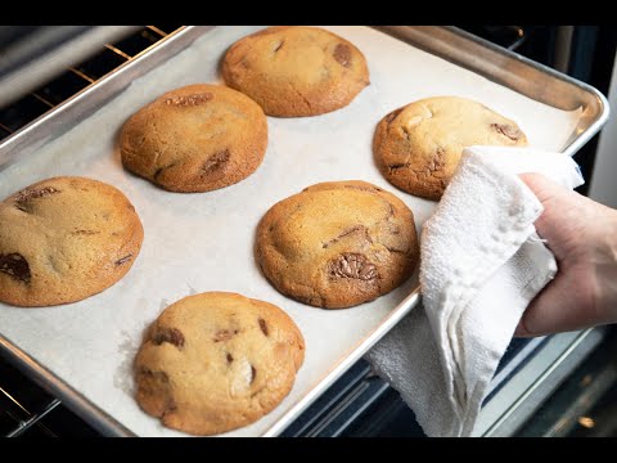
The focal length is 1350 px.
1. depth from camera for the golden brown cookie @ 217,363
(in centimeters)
The golden brown cookie @ 217,363 sits about 84.2 cm away.
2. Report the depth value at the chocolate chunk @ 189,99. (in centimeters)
100.4 cm or so.
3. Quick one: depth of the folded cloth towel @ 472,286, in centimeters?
Around 87.4 cm.
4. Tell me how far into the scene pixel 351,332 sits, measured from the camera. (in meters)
That's 0.885 m.
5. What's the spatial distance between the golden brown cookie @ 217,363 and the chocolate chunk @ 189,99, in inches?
The distance is about 9.6 in.
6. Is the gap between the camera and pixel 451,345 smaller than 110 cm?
yes
